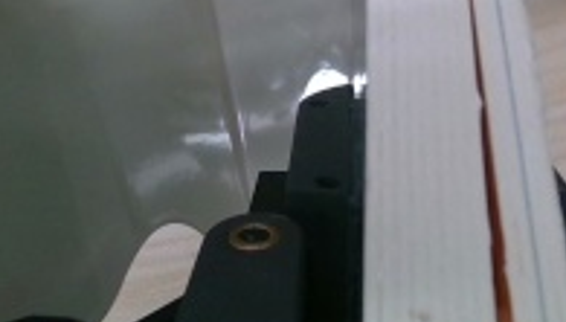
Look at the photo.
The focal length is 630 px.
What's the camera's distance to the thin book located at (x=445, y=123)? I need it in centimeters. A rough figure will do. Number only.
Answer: 7
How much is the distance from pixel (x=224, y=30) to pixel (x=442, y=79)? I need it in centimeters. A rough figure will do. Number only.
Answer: 15
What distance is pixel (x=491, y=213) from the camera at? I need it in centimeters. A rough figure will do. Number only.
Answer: 7
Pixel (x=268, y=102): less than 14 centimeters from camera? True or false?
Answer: false
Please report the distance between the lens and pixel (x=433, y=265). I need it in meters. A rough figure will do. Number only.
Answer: 0.06
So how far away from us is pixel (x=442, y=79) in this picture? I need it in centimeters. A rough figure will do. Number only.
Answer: 7
